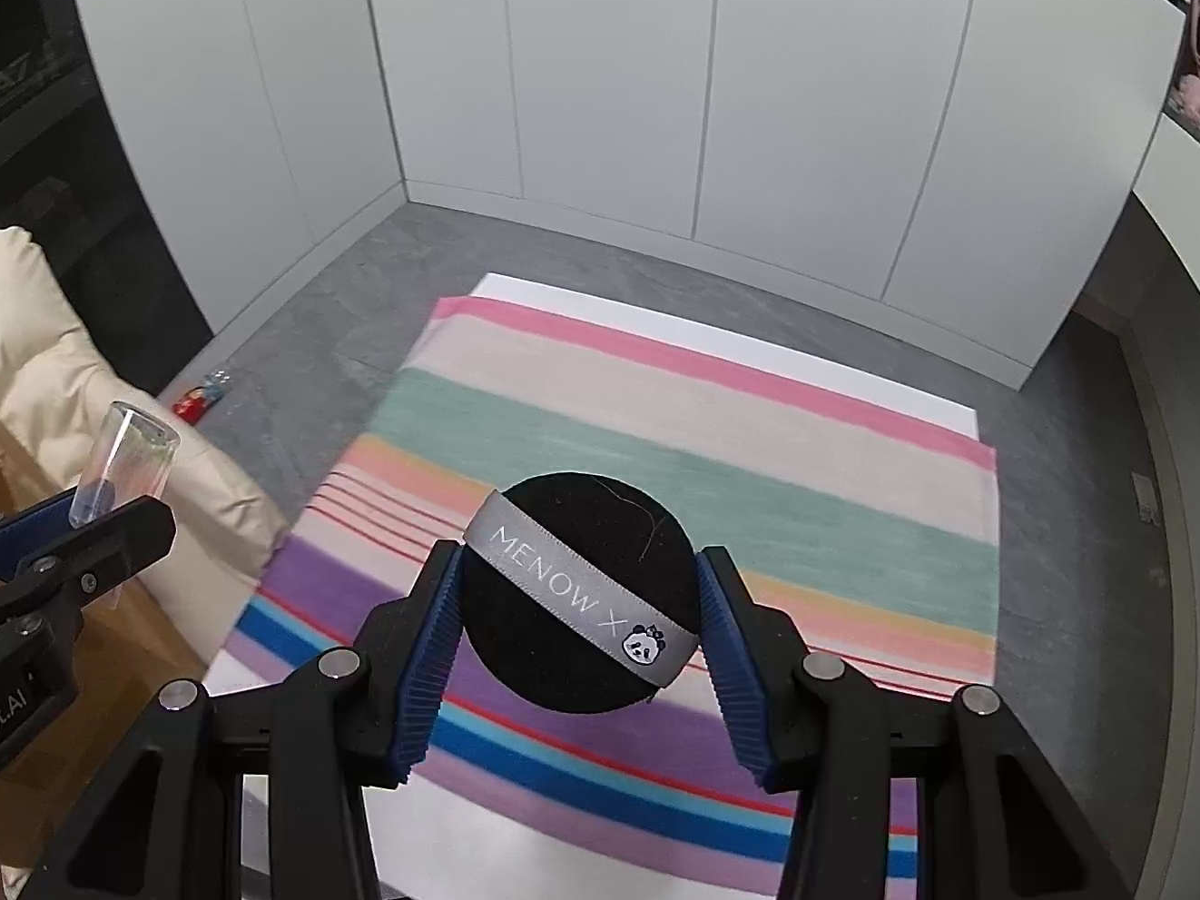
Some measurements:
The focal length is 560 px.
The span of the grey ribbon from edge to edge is 1.3 cm.
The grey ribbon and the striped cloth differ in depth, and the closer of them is the grey ribbon.
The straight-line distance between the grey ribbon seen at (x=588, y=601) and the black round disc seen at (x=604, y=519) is 1.9 cm.
